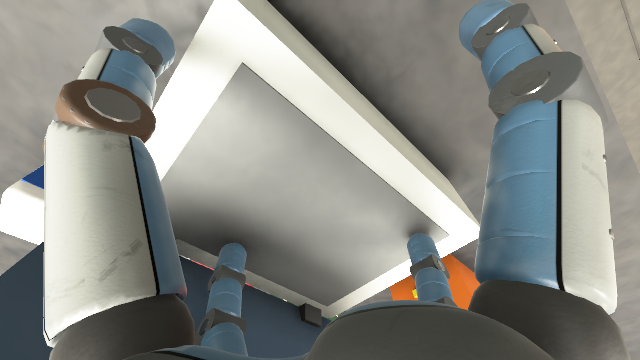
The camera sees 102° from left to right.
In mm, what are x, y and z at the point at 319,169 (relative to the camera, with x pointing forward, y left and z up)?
(183, 0, 7)

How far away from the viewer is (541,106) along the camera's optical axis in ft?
0.21

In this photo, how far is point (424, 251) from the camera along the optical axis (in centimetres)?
19.6

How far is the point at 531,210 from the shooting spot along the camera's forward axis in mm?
54

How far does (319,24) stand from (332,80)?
63 millimetres

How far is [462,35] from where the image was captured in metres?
0.12

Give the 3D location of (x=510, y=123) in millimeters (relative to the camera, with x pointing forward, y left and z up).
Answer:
(69, -50, 15)

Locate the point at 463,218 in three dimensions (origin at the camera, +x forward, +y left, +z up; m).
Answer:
(0.218, -0.120, -0.032)

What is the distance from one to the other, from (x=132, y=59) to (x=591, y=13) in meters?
1.45

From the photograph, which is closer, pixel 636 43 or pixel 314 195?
pixel 314 195

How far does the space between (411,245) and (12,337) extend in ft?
0.77

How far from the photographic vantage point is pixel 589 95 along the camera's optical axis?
65 millimetres

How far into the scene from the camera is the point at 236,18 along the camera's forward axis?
13.0 centimetres

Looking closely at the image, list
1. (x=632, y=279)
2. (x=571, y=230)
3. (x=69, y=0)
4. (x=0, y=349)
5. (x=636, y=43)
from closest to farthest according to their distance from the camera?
1. (x=571, y=230)
2. (x=0, y=349)
3. (x=69, y=0)
4. (x=632, y=279)
5. (x=636, y=43)

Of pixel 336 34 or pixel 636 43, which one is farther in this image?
pixel 636 43

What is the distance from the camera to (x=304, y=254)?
238 millimetres

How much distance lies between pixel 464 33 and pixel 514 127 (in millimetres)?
74

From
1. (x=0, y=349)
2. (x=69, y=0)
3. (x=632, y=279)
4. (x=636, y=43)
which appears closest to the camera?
(x=0, y=349)

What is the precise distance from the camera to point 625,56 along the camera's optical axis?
1.02m

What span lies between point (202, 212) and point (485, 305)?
0.648 feet

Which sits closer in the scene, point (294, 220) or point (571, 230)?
point (571, 230)

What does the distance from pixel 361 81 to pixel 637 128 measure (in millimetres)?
1751

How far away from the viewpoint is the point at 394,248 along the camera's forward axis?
23.6cm
